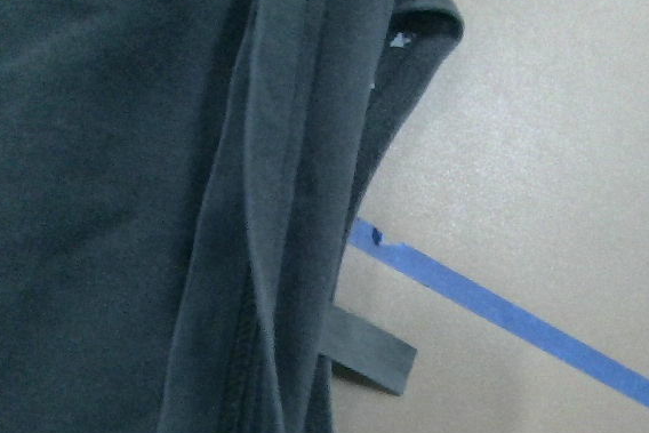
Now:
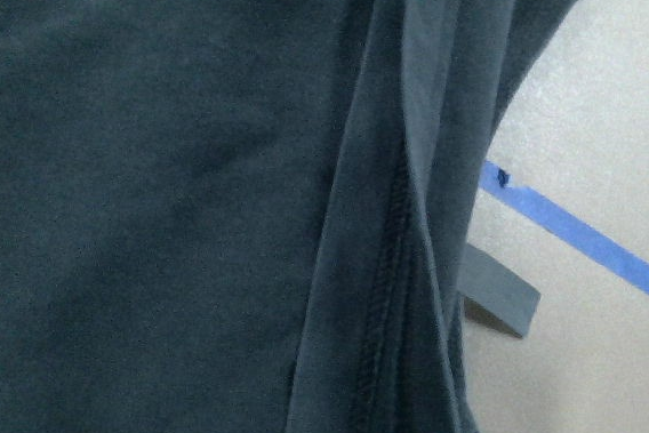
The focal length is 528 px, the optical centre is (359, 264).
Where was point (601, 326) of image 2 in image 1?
[480, 377]
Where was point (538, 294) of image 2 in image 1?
[414, 350]
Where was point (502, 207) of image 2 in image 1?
[376, 264]
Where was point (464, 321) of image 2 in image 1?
[333, 384]
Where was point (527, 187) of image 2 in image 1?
[402, 244]
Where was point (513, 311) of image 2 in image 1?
[387, 370]
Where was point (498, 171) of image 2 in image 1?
[372, 230]
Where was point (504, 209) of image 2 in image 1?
[378, 267]
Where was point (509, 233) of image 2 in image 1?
[384, 291]
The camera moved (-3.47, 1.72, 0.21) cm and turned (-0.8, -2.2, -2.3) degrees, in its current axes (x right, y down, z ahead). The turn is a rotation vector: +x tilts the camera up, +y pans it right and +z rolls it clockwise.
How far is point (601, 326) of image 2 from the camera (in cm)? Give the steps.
Match in image 1: (480, 377)
Lens distortion: small
Without the rotation = (480, 377) rotated by (0.8, 2.2, 2.3) degrees = (497, 376)
Shift in x = 497 - 601 = -104 px
Pixels from centre = 497 - 359 = 138 px
Depth = (focal length · move right - pixels from centre · move ahead) / shift = (528 · (-3.47) - 138 · 0.21) / (-104) = (-1832.16 - 28.98) / (-104) = -1861.14 / (-104) = 17.9 cm
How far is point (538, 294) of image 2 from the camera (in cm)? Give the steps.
Match in image 1: (414, 350)
Lens distortion: small
Without the rotation = (414, 350) rotated by (0.8, 2.2, 2.3) degrees = (431, 345)
Shift in x = 431 - 538 = -107 px
Pixels from centre = 431 - 359 = 72 px
Depth = (focal length · move right - pixels from centre · move ahead) / shift = (528 · (-3.47) - 72 · 0.21) / (-107) = (-1832.16 - 15.12) / (-107) = -1847.28 / (-107) = 17.3 cm
